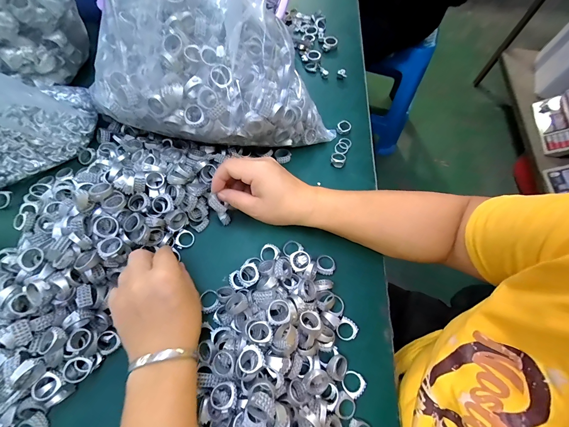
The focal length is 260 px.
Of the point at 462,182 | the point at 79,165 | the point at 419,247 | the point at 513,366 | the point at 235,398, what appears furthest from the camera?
the point at 462,182

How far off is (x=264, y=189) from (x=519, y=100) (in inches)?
55.93

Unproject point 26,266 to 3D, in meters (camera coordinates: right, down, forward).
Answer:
(-0.263, 0.054, 0.269)

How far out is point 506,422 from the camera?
0.582ft

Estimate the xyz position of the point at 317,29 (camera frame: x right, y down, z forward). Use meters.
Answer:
(0.066, -0.361, 0.517)

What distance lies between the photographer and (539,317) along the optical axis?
0.182 metres

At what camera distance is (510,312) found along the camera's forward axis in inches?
7.93

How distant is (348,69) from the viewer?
47.0 centimetres

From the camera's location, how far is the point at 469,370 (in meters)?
0.215

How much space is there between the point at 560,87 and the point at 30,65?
4.926 feet

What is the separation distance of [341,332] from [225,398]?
13.6cm

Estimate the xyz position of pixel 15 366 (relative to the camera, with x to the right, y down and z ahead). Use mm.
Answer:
(-243, 139, 238)

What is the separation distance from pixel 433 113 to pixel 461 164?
0.276 metres

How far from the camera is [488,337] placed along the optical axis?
0.701ft

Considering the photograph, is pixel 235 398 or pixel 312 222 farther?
pixel 312 222

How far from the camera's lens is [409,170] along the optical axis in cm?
118.9

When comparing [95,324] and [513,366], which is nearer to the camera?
[513,366]

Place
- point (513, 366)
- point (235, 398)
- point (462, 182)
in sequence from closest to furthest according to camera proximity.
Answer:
point (513, 366), point (235, 398), point (462, 182)

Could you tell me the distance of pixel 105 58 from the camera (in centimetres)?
31.8

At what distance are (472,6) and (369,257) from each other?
142.5 cm

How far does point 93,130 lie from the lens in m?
0.395

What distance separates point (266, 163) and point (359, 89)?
0.283m

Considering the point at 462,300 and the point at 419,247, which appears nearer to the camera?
the point at 419,247
